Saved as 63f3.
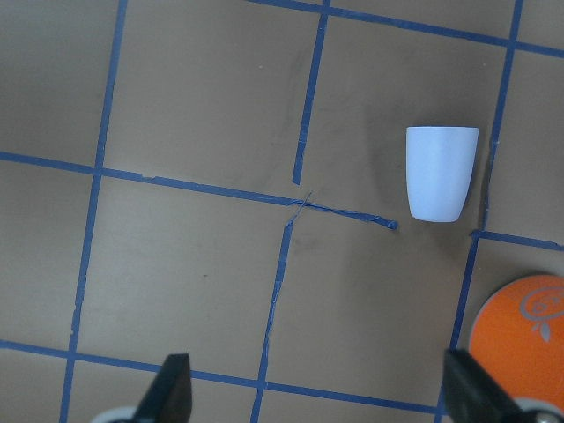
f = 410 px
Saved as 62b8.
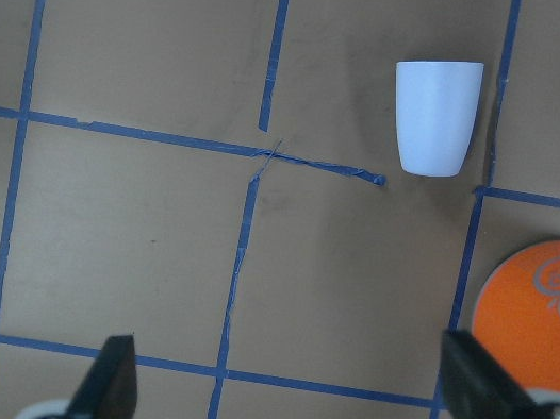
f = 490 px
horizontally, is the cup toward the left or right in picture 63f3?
right
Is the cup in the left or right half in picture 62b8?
right
